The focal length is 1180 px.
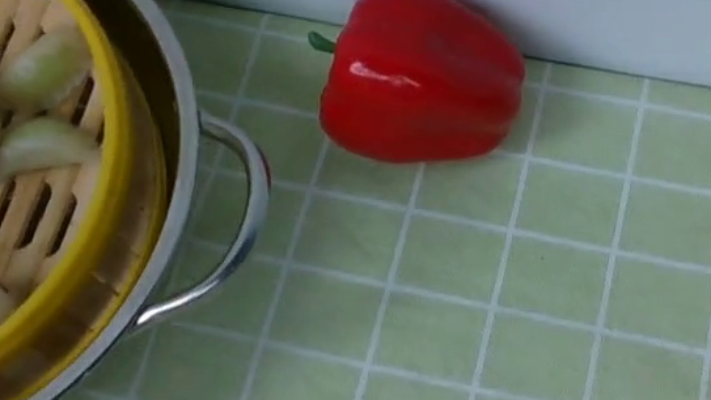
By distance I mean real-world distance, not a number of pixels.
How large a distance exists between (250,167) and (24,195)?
0.307 feet

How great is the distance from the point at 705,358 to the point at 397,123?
16.8cm

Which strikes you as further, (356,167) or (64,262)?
(356,167)

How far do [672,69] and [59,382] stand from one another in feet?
1.024

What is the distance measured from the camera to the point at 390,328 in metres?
0.523

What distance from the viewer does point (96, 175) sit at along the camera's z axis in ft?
1.601

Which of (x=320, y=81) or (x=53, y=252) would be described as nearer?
(x=53, y=252)

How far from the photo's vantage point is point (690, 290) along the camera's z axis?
51.8cm

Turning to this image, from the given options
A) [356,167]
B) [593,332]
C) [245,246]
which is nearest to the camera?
[245,246]

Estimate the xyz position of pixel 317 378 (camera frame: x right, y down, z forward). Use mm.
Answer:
(-16, 78, 515)

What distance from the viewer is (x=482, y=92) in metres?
0.513

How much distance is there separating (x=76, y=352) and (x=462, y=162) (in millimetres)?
197

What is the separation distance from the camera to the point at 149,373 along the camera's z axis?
0.523 m

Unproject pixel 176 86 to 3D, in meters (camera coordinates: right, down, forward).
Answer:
(-0.074, -0.047, 0.499)

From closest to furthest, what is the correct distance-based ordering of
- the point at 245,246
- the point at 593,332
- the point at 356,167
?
the point at 245,246 < the point at 593,332 < the point at 356,167

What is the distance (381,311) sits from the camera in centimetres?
52.6

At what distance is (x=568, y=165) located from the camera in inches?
21.63

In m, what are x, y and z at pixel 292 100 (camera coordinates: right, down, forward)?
(-0.030, -0.048, 0.576)

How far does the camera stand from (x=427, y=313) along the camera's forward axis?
0.524 metres

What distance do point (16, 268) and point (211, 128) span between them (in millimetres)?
94

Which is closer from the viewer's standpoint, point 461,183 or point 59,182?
point 59,182

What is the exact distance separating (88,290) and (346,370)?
4.62 inches

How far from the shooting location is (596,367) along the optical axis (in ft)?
1.663
